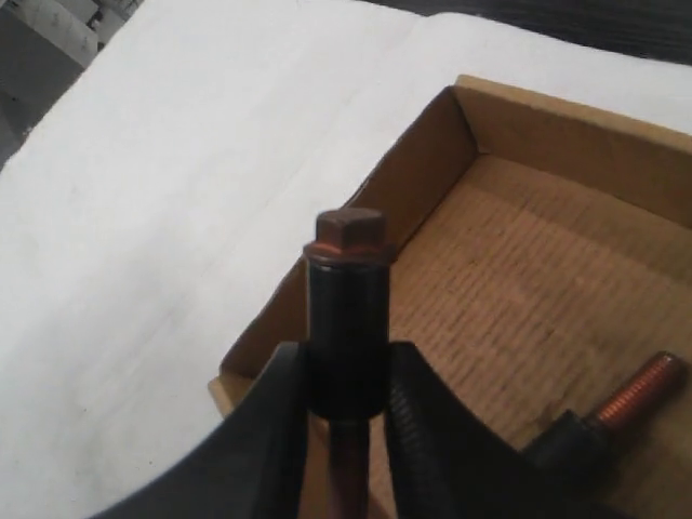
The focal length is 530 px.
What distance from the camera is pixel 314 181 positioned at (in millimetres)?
286

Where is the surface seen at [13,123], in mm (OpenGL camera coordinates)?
(-1919, 640, -3060)

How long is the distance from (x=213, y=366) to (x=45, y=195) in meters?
0.32

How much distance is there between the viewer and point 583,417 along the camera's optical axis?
15.6cm

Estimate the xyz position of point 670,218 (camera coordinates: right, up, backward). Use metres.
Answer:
(0.105, 0.005, -0.174)

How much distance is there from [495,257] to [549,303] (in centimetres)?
2.8

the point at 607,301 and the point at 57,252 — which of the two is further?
the point at 57,252

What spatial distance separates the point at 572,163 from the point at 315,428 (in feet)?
0.45

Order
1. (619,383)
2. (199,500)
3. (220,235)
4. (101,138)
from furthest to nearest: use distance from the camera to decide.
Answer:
(101,138) → (220,235) → (619,383) → (199,500)

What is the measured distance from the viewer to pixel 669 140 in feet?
0.48

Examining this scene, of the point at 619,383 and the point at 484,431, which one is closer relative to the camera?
the point at 484,431

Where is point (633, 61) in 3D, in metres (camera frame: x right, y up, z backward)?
(0.113, 0.069, -0.212)

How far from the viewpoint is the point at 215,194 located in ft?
1.09

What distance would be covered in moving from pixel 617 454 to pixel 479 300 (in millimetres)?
67

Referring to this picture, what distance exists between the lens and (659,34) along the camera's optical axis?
0.21 meters

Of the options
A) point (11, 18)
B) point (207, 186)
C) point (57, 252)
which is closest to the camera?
point (207, 186)

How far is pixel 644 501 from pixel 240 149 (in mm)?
279

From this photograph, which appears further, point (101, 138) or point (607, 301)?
point (101, 138)

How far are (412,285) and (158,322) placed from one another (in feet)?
0.53

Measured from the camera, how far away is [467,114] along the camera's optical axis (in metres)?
0.21

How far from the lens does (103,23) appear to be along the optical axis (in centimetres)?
311.4

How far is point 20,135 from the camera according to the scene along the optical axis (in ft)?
10.05

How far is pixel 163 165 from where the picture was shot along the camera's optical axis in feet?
1.27
